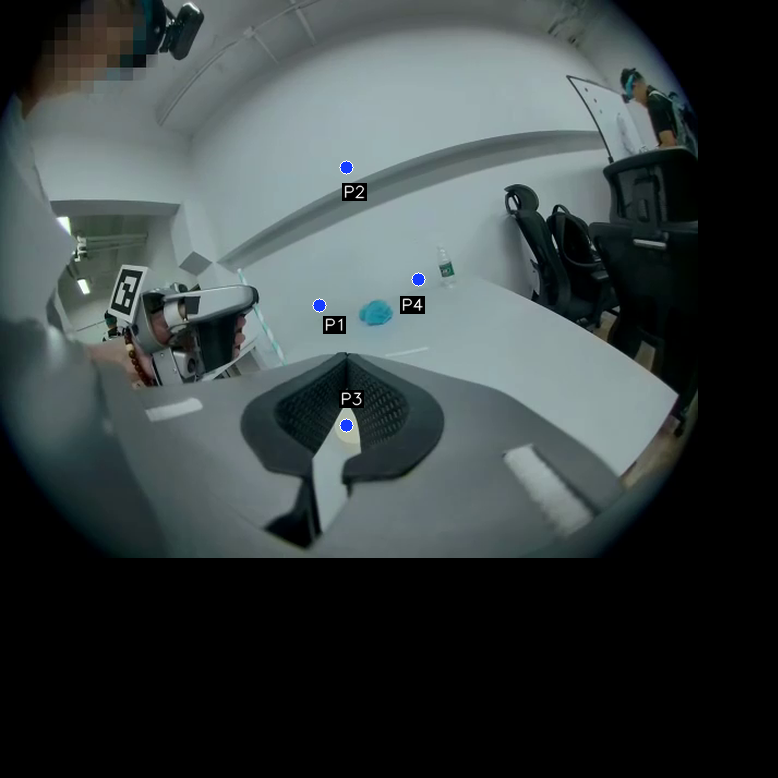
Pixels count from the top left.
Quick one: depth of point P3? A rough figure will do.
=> 279 millimetres
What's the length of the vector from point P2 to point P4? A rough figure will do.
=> 853 millimetres
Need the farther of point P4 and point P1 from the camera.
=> Point P1
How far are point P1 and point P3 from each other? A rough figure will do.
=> 995 millimetres
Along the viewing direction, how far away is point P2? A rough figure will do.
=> 899 millimetres
